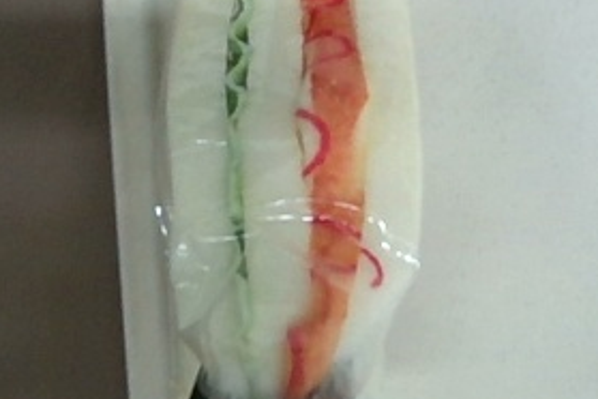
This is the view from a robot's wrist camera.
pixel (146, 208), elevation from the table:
0.0 cm
